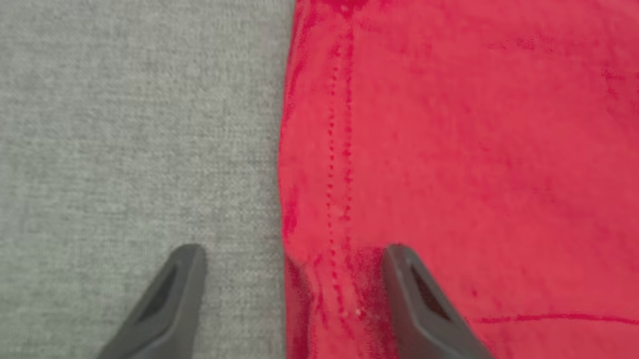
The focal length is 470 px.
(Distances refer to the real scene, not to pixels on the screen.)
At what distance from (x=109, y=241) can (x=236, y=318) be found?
0.105ft

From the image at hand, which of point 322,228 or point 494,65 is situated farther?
point 494,65

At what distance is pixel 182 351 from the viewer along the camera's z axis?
0.258 ft

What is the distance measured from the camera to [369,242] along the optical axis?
4.08 inches

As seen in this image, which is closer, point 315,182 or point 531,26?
point 315,182

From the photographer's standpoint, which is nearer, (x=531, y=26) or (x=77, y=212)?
(x=77, y=212)

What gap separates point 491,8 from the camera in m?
0.141

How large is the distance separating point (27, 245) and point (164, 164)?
33 millimetres

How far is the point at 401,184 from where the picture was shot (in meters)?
0.112

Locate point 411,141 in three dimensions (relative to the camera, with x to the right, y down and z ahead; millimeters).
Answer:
(23, -9, 117)

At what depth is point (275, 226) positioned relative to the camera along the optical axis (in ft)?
0.340

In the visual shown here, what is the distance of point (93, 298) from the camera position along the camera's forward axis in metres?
0.091

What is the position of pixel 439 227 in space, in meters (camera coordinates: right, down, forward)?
(0.028, 0.011, 0.107)

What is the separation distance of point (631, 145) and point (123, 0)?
0.470 feet

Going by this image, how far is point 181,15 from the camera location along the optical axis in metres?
0.132

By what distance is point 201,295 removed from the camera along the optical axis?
0.090 metres

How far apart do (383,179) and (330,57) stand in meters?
0.038

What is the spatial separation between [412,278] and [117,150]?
0.072 meters

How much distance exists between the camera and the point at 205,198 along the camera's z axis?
0.343ft

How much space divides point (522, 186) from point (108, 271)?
97 mm

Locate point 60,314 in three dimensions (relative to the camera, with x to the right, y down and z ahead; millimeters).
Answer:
(-51, 27, 88)
